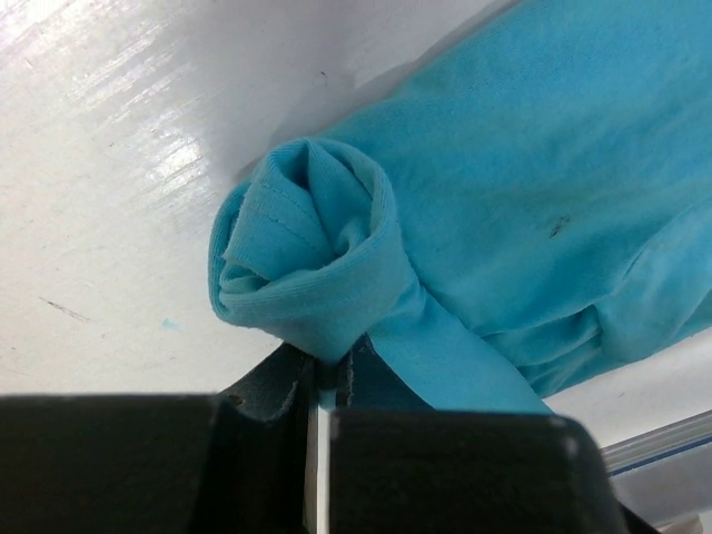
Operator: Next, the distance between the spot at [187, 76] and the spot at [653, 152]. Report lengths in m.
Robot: Roughly 0.139 meters.
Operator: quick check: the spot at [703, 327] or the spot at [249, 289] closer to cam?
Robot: The spot at [249, 289].
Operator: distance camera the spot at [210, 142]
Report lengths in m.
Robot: Roughly 0.117 meters.
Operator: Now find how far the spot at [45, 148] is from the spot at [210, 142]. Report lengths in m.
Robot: Roughly 0.041 meters.
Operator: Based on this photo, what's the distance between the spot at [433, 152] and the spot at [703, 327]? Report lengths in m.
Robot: Roughly 0.189 meters.
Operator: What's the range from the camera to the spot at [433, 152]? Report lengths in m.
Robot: Roughly 0.127 meters.
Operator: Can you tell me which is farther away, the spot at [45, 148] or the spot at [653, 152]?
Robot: The spot at [653, 152].
